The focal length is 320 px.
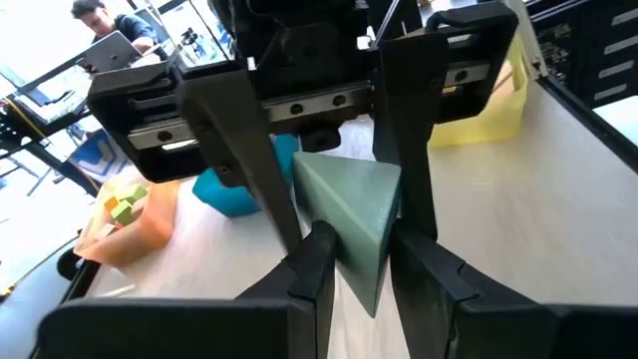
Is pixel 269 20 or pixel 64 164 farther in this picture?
pixel 64 164

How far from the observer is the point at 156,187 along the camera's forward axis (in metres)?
0.53

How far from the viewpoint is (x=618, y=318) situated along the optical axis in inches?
1.33

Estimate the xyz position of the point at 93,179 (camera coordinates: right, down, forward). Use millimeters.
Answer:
(-1846, -31, 2585)

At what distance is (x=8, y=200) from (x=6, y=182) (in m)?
0.22

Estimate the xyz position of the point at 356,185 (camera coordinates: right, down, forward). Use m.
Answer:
(0.011, 0.001, 0.101)

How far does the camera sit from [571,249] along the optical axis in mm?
268

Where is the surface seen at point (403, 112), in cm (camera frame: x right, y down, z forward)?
(3.0, -2.6, 12.0)

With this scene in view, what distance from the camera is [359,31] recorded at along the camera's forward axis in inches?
5.31

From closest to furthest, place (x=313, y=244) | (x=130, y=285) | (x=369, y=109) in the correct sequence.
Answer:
1. (x=313, y=244)
2. (x=369, y=109)
3. (x=130, y=285)

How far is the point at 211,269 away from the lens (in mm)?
428

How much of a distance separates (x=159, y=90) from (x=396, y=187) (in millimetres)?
99

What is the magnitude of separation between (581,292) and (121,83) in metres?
0.33

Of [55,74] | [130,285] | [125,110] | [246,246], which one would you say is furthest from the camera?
[55,74]

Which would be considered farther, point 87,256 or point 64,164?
point 64,164

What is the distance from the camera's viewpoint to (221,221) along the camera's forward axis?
48.9 cm

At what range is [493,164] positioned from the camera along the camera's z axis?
0.36 metres

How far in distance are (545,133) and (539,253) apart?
0.15m

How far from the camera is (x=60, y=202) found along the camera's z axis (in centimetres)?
321.9

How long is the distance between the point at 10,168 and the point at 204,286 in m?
4.46

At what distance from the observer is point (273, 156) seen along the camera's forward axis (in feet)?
0.37

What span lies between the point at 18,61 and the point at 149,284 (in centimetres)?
359.4

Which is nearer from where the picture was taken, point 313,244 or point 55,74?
point 313,244
